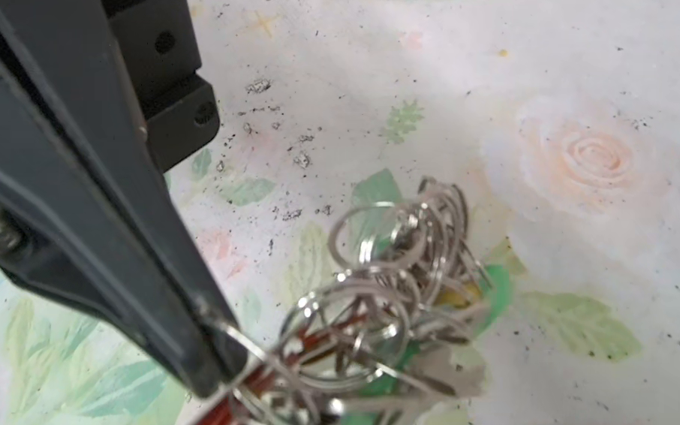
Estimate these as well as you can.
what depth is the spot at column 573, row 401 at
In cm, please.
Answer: Maybe 26.0 cm.
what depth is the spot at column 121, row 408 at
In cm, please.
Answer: Maybe 27.5 cm.
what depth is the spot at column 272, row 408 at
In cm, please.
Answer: Maybe 9.4 cm.
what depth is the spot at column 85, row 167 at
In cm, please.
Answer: Maybe 8.2 cm.
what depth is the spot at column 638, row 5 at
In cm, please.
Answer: Maybe 34.9 cm.
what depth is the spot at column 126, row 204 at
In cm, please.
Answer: Maybe 8.1 cm.
